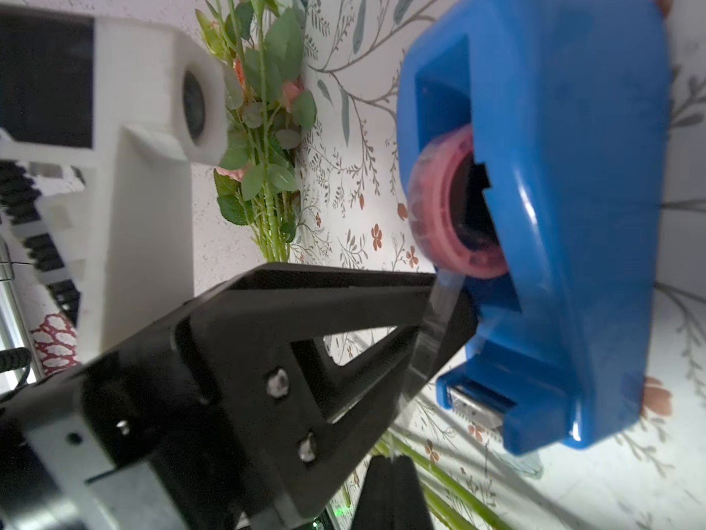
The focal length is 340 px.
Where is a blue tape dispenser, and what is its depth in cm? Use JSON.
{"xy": [536, 76], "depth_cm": 7.0}
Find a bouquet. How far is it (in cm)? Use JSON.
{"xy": [251, 29], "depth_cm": 30.7}
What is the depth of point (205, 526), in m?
0.078
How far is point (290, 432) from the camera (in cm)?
9.1
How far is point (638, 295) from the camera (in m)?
0.092
